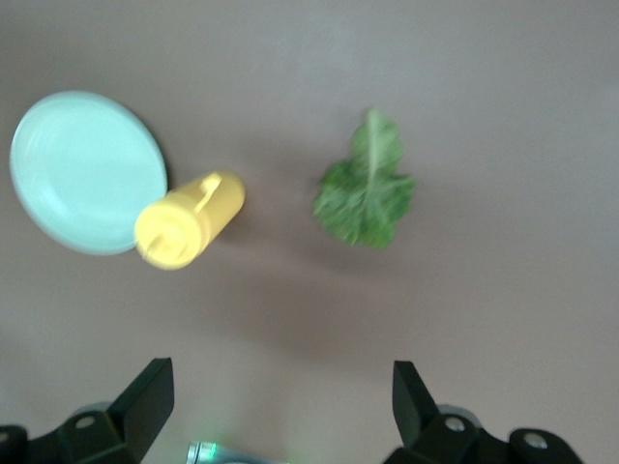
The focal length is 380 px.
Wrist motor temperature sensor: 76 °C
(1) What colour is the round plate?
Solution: The plate is light turquoise.
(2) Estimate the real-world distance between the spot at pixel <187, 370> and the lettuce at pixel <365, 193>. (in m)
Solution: Approx. 0.397 metres
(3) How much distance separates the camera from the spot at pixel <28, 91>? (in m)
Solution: Approx. 0.463 metres
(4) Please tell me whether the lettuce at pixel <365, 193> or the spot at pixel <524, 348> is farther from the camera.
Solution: The spot at pixel <524, 348>
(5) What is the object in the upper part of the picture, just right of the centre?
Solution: A green lettuce leaf
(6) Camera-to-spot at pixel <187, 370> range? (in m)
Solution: Approx. 0.591 metres
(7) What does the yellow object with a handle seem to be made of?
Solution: It seems to be made of plastic.
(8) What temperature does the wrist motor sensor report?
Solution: The wrist motor sensor reports 76 °C.
